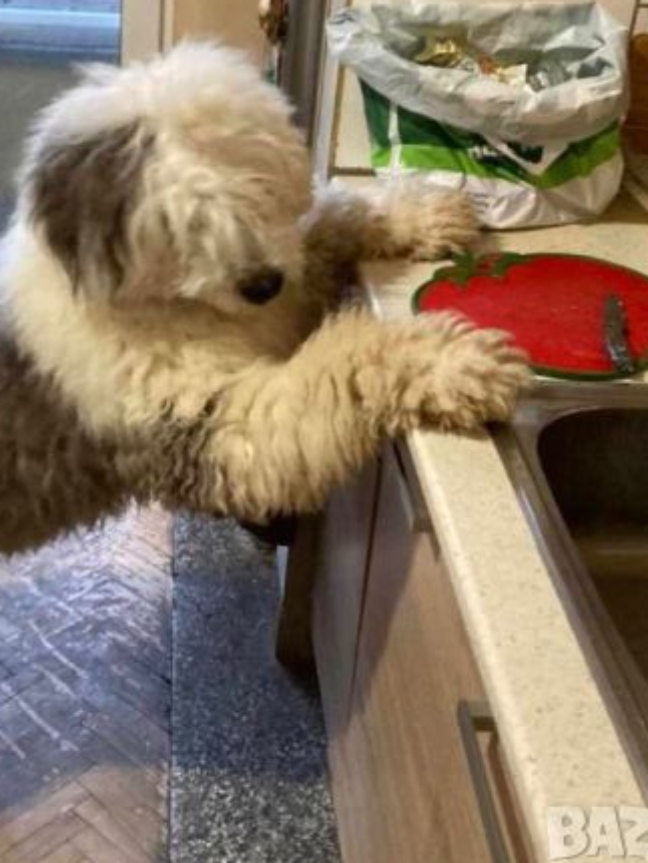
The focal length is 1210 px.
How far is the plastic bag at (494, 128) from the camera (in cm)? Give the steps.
Edge pixels: (328, 49), (627, 49)
Real size ≈ 39.0 cm
Size in pixels = 627 − 328 = 299 px
Depth = focal length × real size / size in pixels = 1210 × 39.0 / 299 = 157.8 cm
